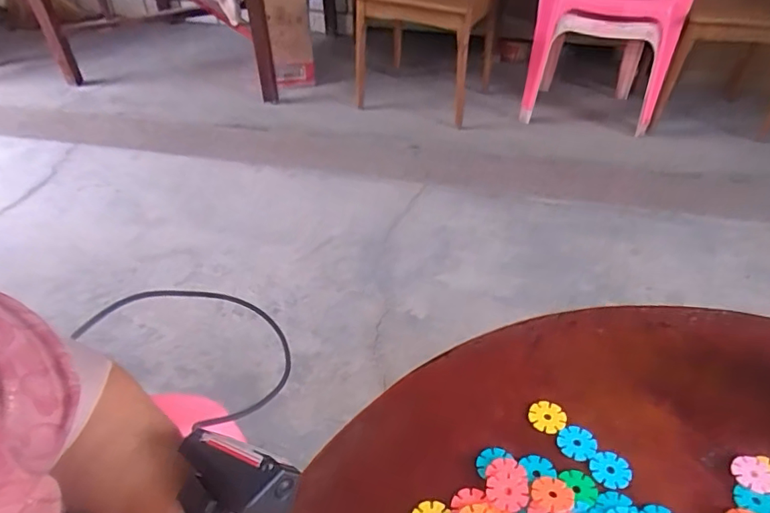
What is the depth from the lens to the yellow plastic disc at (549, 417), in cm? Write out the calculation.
Opposite edges: (527, 418), (567, 418)
Real span across the line of sight ≈ 3.6 cm
Span in pixels = 567 − 527 = 40 px
Focal length ≈ 520 px
Depth = focal length × real span ÷ span in pixels = 520 × 3.6 ÷ 40 = 46.8 cm
